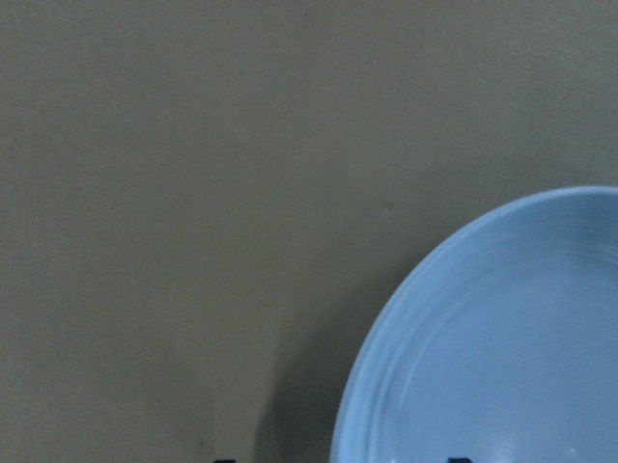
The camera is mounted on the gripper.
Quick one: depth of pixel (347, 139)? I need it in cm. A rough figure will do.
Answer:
18 centimeters
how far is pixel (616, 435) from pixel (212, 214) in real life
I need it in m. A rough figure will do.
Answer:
0.19 meters
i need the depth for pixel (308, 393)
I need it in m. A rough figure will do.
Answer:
0.17 meters
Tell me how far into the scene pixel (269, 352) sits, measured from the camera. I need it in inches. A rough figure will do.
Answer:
7 inches
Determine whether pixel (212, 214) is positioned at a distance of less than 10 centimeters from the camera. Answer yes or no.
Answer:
no
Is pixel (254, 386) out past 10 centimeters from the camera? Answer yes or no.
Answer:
yes
